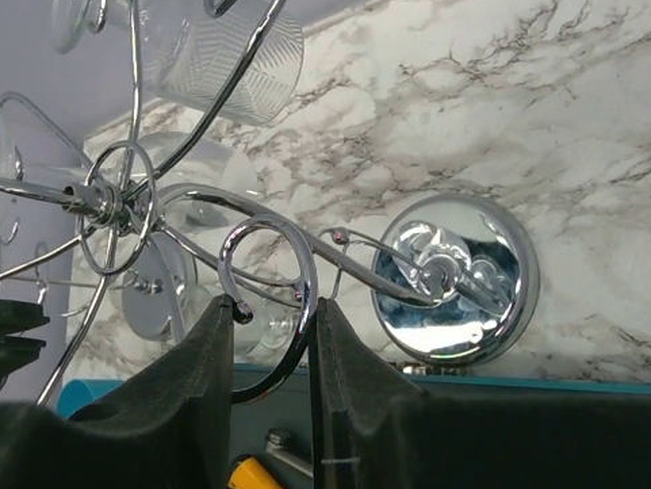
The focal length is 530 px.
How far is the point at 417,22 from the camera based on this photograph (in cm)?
52.8

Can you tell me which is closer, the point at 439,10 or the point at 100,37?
the point at 439,10

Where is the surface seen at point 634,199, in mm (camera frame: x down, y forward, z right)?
(-32, 389, 223)

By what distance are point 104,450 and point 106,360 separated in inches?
32.01

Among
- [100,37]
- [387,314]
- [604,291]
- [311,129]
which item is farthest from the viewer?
[100,37]

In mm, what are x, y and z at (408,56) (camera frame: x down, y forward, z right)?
(-188, 529, 82)

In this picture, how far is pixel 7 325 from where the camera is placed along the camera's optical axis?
185mm

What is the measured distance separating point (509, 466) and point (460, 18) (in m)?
0.53

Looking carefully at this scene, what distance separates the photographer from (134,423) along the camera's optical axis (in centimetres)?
6.6

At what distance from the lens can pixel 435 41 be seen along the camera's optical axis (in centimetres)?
51.2

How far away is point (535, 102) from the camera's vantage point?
1.457 feet

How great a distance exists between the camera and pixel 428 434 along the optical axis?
3.6 cm

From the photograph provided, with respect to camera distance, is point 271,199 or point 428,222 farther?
point 271,199

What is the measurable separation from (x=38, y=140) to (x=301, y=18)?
58.1 centimetres

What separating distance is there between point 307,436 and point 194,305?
0.850 feet

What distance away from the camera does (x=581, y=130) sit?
418 mm

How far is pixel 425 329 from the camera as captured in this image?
462 mm

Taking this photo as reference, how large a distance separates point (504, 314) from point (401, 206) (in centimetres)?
14.2

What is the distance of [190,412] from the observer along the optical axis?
3.09 inches

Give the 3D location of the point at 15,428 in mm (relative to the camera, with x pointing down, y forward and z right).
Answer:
(14, 38, -23)

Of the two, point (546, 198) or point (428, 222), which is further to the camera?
point (428, 222)

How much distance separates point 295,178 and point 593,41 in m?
0.31

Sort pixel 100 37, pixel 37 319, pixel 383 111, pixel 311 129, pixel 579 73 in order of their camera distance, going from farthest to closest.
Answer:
pixel 100 37 > pixel 311 129 > pixel 383 111 > pixel 579 73 > pixel 37 319
